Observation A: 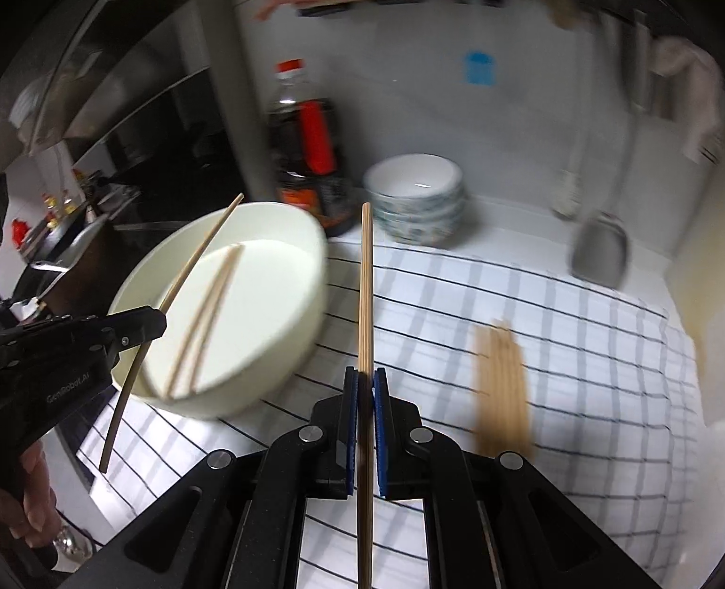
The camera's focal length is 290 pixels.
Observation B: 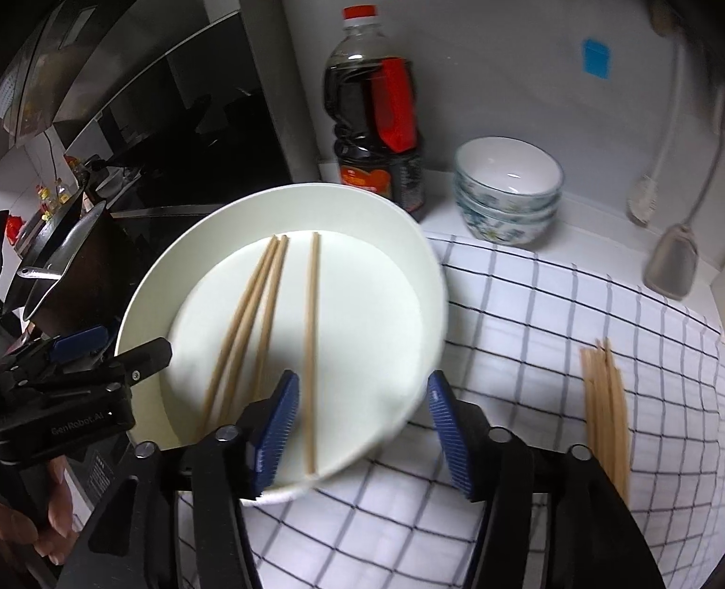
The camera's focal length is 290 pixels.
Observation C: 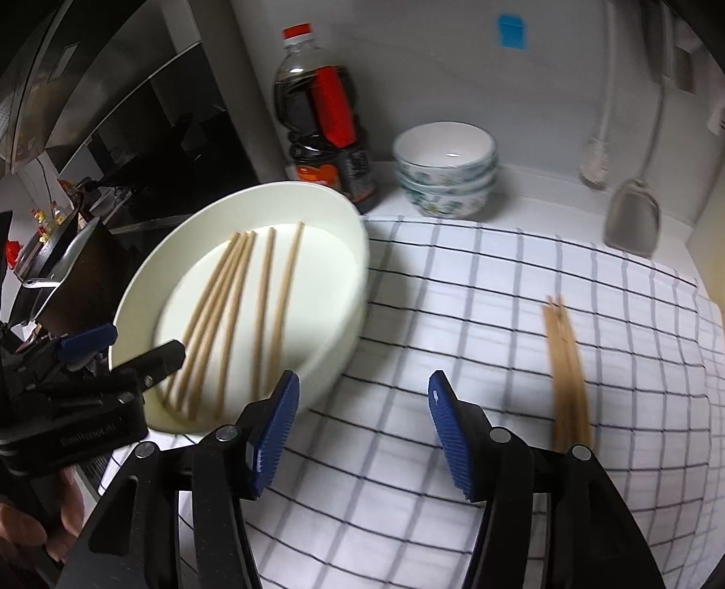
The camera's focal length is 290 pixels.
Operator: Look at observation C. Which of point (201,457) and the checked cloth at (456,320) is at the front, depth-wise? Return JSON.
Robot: {"estimate": "point (201,457)"}
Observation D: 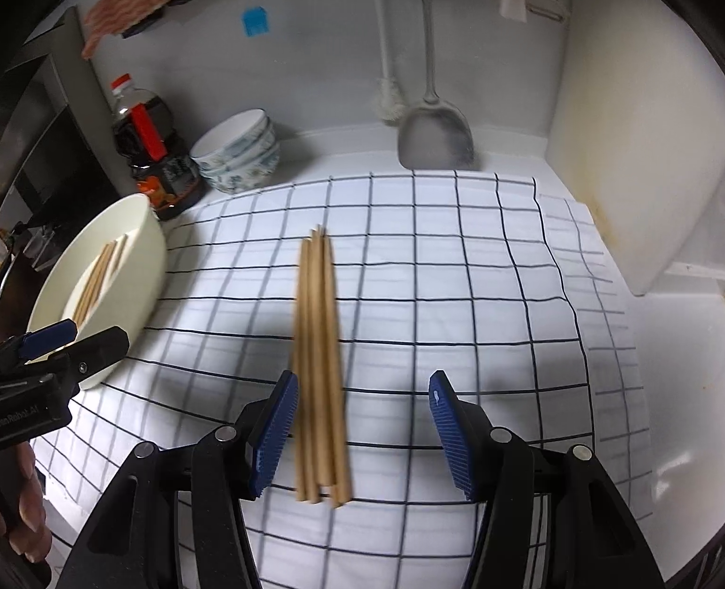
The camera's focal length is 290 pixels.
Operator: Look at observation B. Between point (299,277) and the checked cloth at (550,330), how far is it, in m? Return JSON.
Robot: {"estimate_m": 0.250}
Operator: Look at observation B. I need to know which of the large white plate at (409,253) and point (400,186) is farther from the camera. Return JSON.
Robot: {"estimate": "point (400,186)"}
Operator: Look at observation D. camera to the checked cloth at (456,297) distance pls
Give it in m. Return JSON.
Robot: {"estimate_m": 0.231}
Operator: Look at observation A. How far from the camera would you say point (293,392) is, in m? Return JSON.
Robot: {"estimate_m": 0.261}
